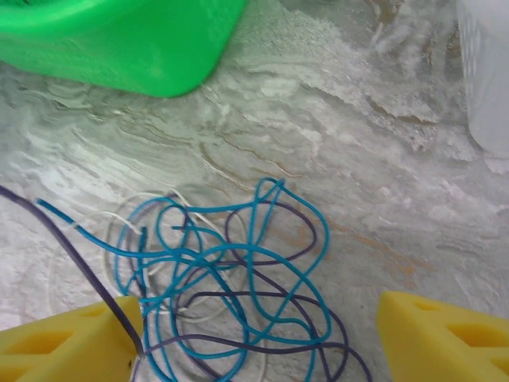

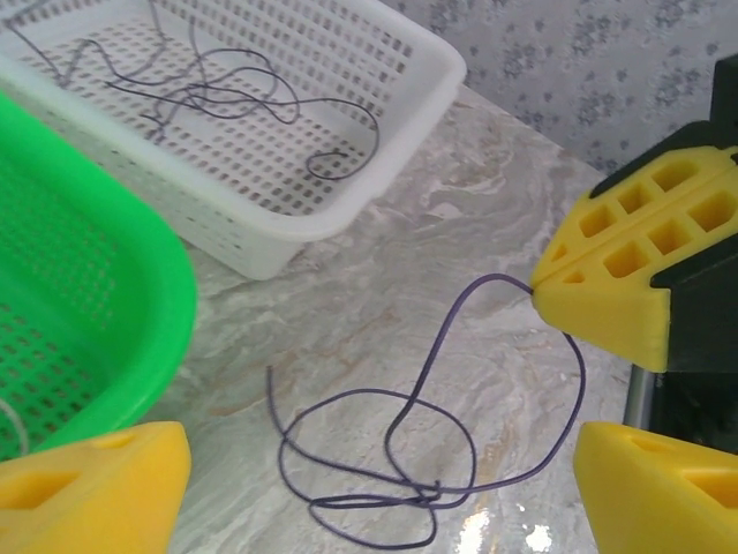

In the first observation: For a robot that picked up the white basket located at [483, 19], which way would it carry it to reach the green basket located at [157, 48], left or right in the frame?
Left.

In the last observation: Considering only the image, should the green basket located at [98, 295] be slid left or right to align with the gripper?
Right.

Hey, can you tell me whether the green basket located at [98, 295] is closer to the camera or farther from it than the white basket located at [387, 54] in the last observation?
Closer.

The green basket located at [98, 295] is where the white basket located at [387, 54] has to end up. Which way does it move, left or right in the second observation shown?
Left.

